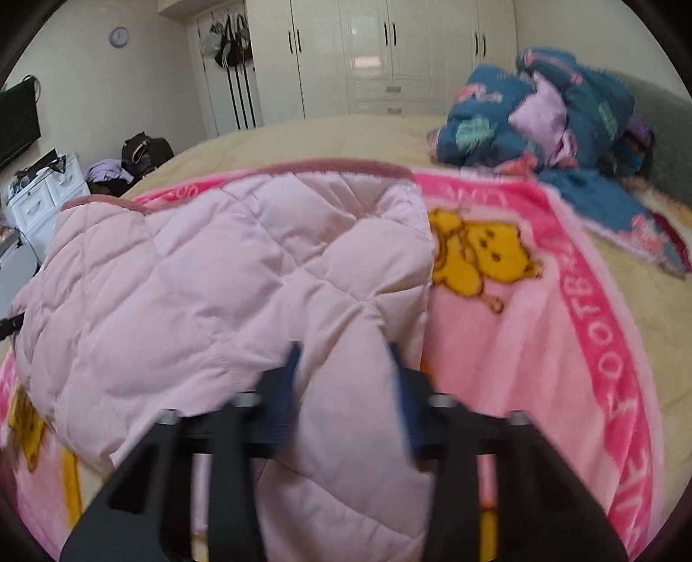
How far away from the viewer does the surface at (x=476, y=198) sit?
It's about 40.3 cm away.
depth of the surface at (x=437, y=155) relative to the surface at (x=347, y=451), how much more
Around 46.3 cm, I think.
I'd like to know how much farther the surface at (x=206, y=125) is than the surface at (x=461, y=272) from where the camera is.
231.0 cm, approximately.
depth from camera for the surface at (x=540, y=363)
The depth is 17.3 cm.
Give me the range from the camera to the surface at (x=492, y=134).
46.8 cm from the camera.
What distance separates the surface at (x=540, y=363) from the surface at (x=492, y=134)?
About 53.5 cm apart.
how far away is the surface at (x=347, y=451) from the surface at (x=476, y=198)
Just about 44.5 cm.
